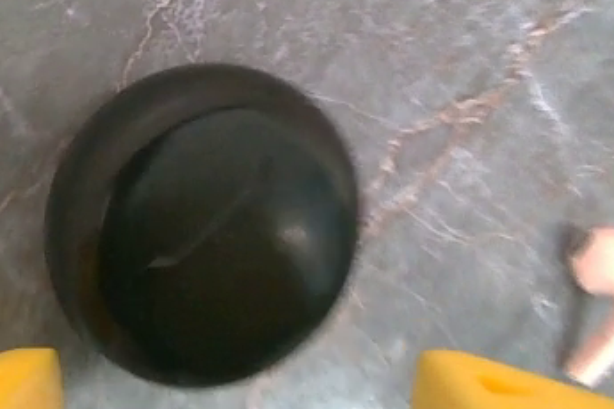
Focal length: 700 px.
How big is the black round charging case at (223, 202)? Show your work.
Real size ~ 4.9 cm
Edge pixels: (89, 337), (318, 108)
Apparent size = sqrt((318 - 89)**2 + (337 - 108)**2) = 324 px
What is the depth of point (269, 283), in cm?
9.8
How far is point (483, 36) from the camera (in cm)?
14.2
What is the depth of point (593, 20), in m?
0.15
